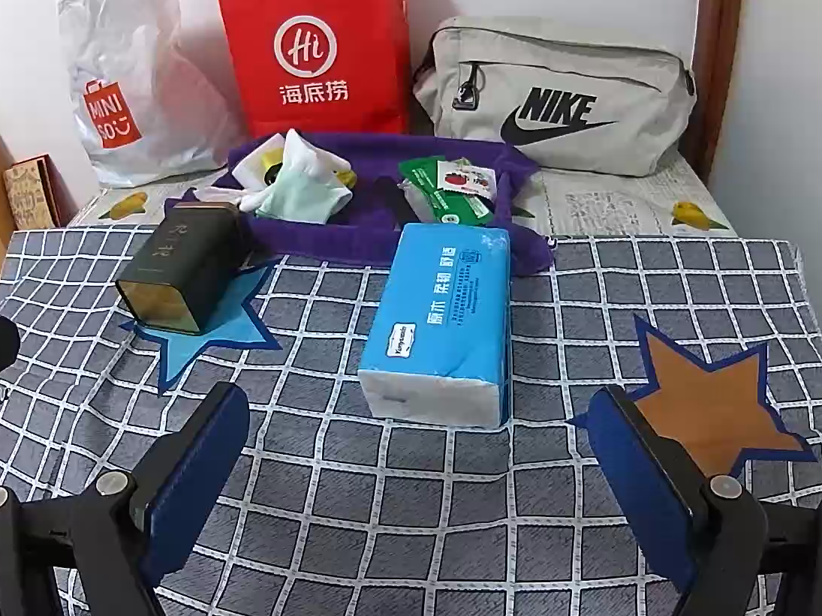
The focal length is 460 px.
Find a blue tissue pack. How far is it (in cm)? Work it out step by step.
Position in the image: (436, 353)
Edge pixels: (374, 319), (508, 328)
Apparent size = √((508 − 374)² + (328 − 319)²) = 134 px
Actual size ≈ 8.9 cm
Depth = focal length × actual size ÷ apparent size = 460 × 8.9 ÷ 134 = 30.6 cm
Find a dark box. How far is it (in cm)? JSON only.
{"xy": [173, 281], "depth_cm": 34.1}
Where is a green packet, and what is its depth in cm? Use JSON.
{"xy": [453, 207], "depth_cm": 45.8}
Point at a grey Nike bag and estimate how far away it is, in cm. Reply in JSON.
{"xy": [586, 102], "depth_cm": 51.3}
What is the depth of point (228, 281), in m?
0.420
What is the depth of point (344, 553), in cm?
23.3
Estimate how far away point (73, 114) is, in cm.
53.0
